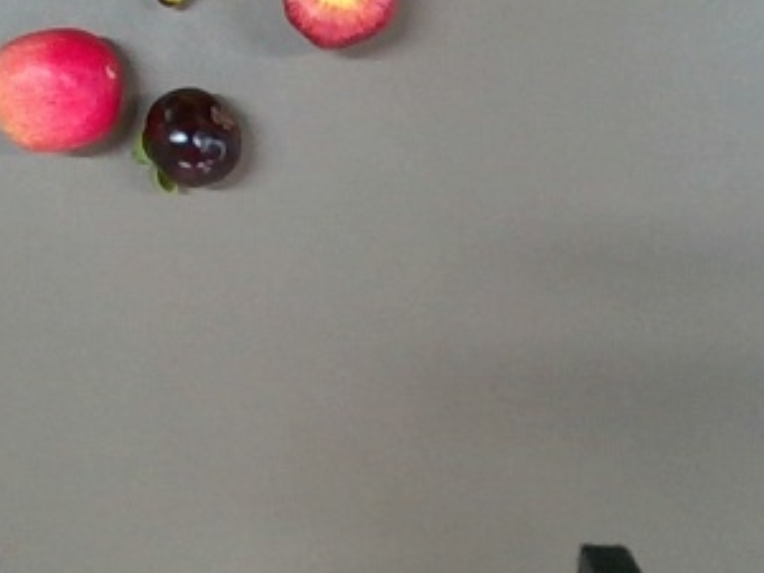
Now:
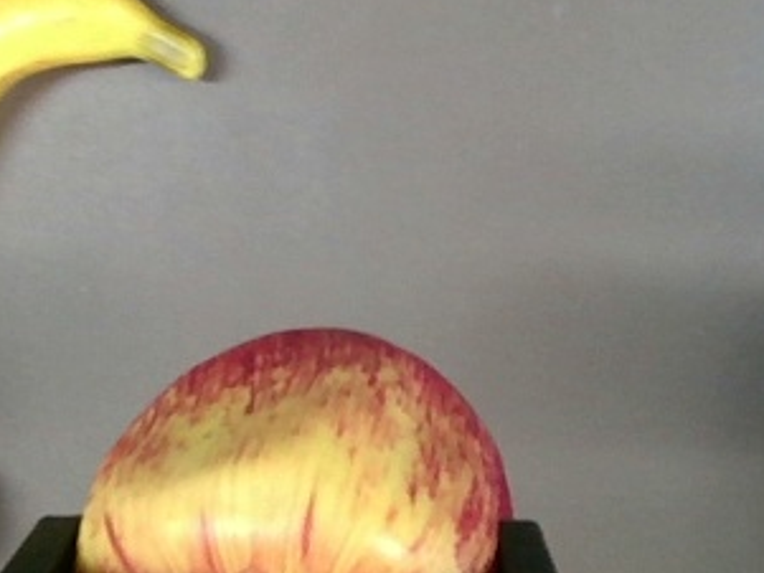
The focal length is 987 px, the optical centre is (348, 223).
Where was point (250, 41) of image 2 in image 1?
out of view
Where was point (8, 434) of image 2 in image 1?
[259, 86]
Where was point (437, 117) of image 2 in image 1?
out of view
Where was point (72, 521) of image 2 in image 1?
on the gripper
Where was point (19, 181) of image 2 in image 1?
out of view
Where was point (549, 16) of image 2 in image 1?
out of view
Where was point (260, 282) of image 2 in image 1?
out of view
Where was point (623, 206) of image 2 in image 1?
out of view
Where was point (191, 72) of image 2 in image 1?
out of view
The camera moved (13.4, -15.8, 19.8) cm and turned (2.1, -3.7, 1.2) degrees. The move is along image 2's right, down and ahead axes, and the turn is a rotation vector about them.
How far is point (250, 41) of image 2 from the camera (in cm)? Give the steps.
Same point in image 1: out of view, so can't triangulate
Depth by eye: about 41.4 cm
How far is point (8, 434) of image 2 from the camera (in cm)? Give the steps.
Same point in image 1: (259, 86)
Lens distortion: small
With the camera's turn undone = (259, 86) rotated by (-2.1, 3.7, -1.2) degrees = (321, 124)
Parallax in x = 321 - 8 = 313 px
Pixels from centre = 321 - 348 = -27 px
Depth = (focal length * move right - pixels from centre * move ahead) / parallax = (987 * 13.4 - (-27) * 19.8) / 313 = (13225.8 - (-534.6)) / 313 = 13760.4 / 313 = 44.0 cm
